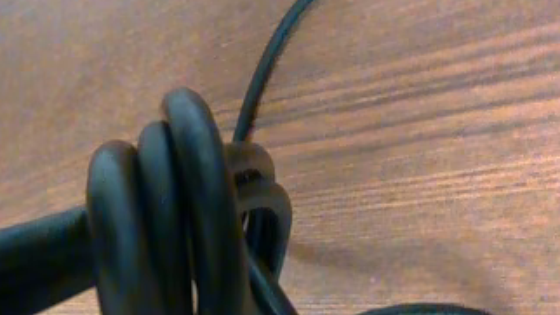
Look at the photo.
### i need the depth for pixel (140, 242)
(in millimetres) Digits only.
70

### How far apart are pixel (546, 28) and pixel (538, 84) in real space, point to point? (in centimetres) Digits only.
2.0

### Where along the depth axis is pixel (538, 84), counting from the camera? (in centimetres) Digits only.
21.3

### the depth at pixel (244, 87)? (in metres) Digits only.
0.287

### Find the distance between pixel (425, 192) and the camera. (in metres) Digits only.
0.227

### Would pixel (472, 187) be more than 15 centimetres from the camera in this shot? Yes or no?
Yes.

